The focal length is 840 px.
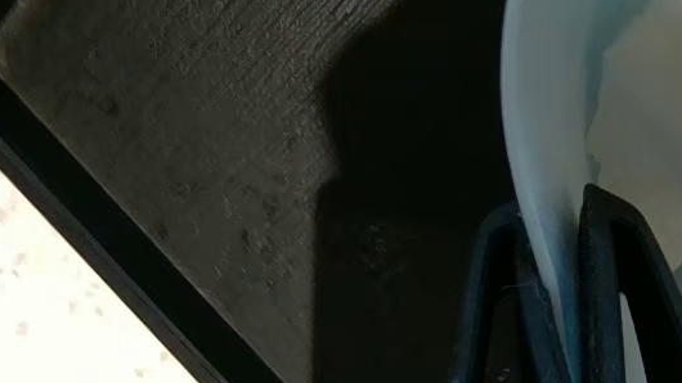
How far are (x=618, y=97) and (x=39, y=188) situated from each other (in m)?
0.109

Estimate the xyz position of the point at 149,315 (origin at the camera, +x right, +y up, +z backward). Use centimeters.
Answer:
(-3.5, -2.4, -16.7)

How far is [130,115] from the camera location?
17.3 cm

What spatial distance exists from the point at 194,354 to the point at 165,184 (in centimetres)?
3.4

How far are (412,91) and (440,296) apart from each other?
0.125 ft

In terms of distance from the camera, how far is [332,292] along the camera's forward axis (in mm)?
164

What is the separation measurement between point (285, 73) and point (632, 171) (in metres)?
0.067

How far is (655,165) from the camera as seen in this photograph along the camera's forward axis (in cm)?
13.0

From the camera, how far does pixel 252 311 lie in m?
0.170

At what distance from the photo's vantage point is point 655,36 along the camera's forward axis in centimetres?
12.8

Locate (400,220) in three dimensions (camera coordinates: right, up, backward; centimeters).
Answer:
(1.2, -0.5, -15.7)

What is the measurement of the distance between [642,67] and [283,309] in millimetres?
83

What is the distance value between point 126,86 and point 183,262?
35 mm

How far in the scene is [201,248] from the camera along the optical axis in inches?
6.77

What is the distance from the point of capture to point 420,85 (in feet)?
0.501

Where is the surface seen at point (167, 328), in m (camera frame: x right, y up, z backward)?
(-0.032, -0.026, -0.165)

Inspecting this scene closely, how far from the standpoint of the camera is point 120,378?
0.619 ft

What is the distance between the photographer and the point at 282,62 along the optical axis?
6.40 inches
